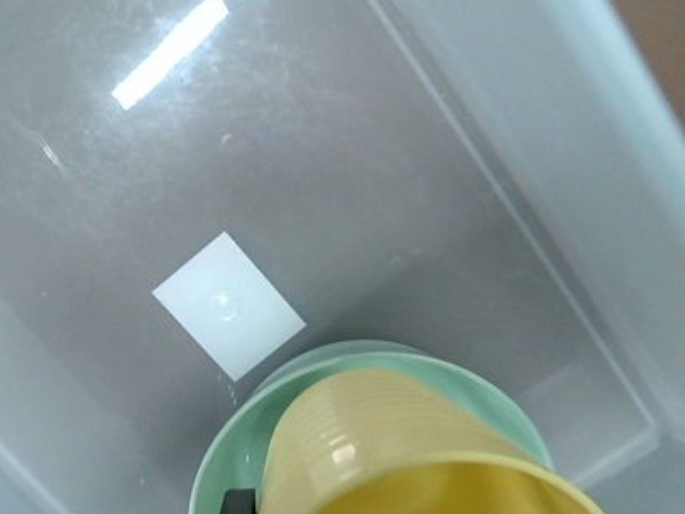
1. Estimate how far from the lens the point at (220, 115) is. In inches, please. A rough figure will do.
roughly 9 in
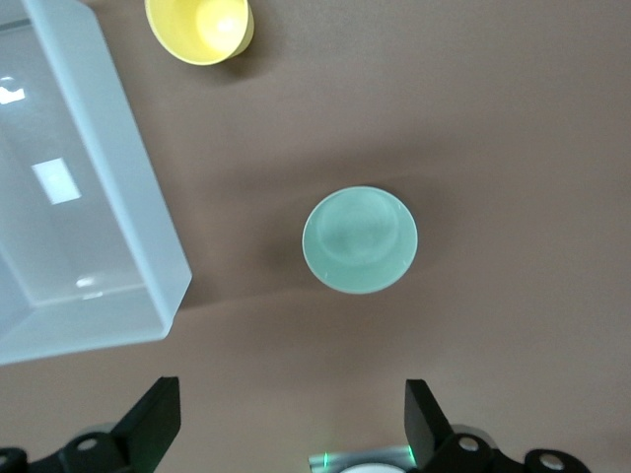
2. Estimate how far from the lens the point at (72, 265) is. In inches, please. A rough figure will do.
roughly 18 in
